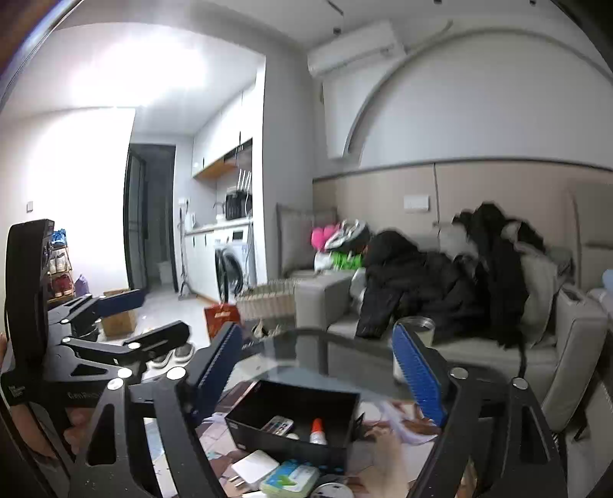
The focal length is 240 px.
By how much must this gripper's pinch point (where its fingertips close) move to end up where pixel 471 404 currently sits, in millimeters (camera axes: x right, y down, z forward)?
(49, 9, -74)

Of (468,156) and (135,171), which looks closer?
(468,156)

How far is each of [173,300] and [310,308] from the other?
7.943 ft

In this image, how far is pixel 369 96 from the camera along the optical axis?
4.730ft

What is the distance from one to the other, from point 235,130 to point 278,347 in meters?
2.263

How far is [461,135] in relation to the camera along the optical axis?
113.9cm

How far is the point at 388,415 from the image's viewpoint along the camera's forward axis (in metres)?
0.344

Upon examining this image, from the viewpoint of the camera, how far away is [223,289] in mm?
1763

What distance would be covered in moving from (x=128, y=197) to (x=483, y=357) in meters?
3.713

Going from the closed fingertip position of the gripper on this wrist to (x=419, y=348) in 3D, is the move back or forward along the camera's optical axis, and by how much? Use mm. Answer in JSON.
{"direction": "back", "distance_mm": 37}

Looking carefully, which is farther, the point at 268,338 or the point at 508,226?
the point at 508,226

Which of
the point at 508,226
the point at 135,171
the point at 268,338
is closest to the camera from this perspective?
the point at 268,338

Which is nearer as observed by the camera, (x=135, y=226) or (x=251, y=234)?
(x=251, y=234)

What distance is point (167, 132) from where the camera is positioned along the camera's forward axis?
2.458 m

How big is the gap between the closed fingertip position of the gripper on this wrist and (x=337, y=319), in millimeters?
994

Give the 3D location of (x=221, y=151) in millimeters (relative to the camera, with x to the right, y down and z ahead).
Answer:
(-1076, -1271, 2245)

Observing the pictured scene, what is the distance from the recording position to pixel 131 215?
2405 mm

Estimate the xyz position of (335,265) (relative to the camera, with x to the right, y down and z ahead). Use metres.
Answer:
(0.105, -0.003, 1.454)

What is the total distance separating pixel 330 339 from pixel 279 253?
1.081 m

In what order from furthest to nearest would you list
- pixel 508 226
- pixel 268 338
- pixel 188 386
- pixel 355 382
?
1. pixel 508 226
2. pixel 268 338
3. pixel 355 382
4. pixel 188 386

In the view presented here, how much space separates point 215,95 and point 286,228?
6.310 feet

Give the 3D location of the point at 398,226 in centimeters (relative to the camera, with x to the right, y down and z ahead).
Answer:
(54.2, -26.1, 150.6)

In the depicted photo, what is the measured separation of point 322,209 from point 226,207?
86.9 centimetres

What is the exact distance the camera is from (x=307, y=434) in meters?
0.310

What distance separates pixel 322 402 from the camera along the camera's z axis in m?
0.341

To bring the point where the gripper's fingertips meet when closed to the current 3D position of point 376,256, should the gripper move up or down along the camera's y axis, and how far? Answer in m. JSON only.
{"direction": "up", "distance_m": 0.084}

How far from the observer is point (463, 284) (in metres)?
0.777
